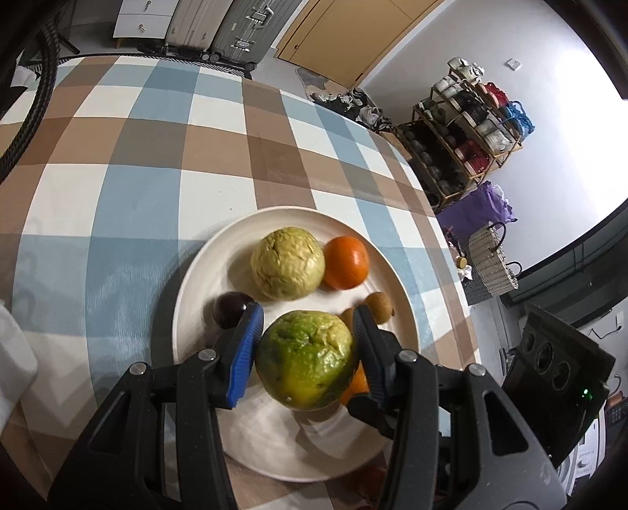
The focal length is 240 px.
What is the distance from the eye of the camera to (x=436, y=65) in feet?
6.157

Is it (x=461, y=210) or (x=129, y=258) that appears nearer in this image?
(x=129, y=258)

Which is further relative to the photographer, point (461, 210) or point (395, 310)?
point (461, 210)

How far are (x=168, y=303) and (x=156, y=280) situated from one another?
1.9 centimetres

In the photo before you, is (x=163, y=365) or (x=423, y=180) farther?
(x=423, y=180)

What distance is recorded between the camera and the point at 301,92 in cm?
187.8

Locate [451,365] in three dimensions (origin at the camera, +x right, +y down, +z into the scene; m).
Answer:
(0.230, 0.185, 0.304)

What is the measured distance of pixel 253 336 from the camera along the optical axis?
4.14 inches

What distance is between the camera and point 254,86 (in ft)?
1.114

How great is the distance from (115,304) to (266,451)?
0.149 m

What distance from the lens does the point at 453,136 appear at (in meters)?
1.565

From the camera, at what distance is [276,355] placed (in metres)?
0.093

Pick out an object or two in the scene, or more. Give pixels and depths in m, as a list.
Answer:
- dark round fruit (232, 308): 0.148 m
- shoe rack (463, 133): 1.501 m
- cream plate (204, 267): 0.155 m
- green-yellow wrinkled fruit (308, 359): 0.090 m

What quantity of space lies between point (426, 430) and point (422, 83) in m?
3.112

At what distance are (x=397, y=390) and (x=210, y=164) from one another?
24.2cm

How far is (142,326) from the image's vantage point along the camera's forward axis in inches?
5.19

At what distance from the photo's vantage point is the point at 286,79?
1.881 metres

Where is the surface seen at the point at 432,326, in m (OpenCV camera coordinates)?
(0.187, 0.116, 0.314)
